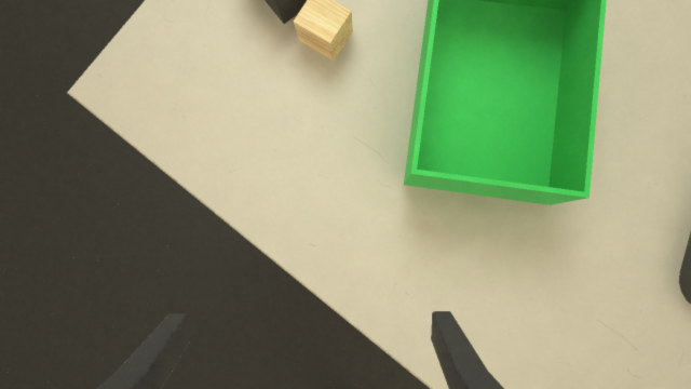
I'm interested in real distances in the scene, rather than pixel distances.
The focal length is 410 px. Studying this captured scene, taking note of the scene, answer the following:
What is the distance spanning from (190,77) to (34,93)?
97.1 cm

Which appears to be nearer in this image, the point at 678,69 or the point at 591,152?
the point at 591,152

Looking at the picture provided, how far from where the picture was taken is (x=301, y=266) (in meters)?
0.42

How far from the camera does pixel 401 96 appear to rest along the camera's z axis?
1.439 feet

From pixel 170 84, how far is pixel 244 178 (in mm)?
136

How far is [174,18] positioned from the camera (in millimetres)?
461

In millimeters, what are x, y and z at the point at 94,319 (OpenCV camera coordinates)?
(-642, 319, 1051)

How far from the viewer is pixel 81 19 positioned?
1144mm

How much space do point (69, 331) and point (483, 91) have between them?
45.15 inches

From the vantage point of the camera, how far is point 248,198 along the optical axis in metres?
0.43

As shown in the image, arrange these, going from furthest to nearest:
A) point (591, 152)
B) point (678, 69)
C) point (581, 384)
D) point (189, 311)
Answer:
point (189, 311), point (678, 69), point (581, 384), point (591, 152)

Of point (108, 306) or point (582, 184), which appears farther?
point (108, 306)

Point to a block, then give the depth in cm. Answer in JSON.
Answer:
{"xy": [324, 26], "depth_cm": 40.7}

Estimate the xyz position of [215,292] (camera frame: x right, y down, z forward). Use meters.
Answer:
(-0.330, 0.248, 1.043)

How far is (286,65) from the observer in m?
0.45

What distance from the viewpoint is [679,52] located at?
42.9 cm

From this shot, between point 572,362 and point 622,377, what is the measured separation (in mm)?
48

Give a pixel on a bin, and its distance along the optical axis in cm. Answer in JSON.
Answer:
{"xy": [507, 98], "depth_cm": 42.9}

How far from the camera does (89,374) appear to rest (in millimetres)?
1037
